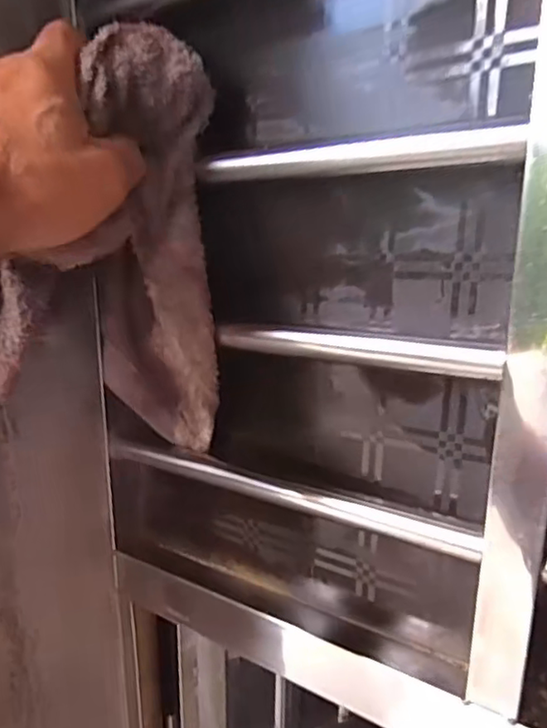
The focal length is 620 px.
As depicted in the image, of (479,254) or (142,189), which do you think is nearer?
(479,254)

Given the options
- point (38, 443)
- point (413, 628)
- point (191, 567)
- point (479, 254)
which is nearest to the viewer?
point (479, 254)

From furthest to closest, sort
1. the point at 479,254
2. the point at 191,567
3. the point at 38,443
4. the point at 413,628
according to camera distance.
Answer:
1. the point at 191,567
2. the point at 38,443
3. the point at 413,628
4. the point at 479,254

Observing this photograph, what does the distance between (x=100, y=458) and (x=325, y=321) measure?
7.58 inches

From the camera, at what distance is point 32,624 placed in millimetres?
402

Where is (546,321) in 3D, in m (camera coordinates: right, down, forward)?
(0.104, -0.014, 0.246)

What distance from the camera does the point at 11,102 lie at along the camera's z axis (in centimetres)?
27.2

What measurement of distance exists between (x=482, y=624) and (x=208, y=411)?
0.613ft

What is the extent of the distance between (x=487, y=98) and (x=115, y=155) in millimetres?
160

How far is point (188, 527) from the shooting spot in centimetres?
42.5

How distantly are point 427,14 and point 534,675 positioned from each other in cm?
30.4

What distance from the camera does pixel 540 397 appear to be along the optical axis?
0.820 ft

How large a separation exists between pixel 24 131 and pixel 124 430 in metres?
0.21

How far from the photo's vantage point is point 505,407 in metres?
0.26

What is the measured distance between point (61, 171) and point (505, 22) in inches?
7.42

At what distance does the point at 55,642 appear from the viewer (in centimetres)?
40.6

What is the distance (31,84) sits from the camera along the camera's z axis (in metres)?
0.28

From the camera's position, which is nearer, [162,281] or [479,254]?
[479,254]

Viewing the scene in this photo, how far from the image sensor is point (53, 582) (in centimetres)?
39.8

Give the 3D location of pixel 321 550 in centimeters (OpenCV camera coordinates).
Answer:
(2.8, 11.2, 35.6)

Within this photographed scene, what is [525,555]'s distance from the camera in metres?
0.26

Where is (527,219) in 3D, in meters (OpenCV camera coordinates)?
(0.095, -0.052, 0.246)

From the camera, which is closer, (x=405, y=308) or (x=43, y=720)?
(x=405, y=308)
